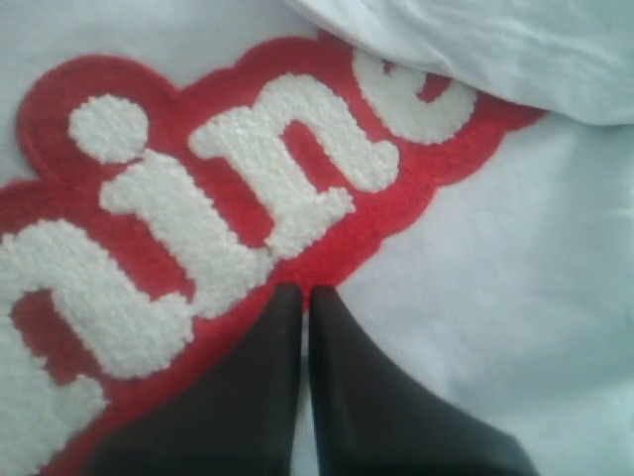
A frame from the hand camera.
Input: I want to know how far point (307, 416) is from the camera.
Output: 11.1 cm
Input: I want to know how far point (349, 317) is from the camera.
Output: 9.6 cm
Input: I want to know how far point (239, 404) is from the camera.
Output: 6.5 cm
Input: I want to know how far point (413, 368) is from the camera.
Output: 12.5 cm
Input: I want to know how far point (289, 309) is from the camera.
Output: 9.9 cm
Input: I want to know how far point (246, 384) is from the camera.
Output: 7.2 cm
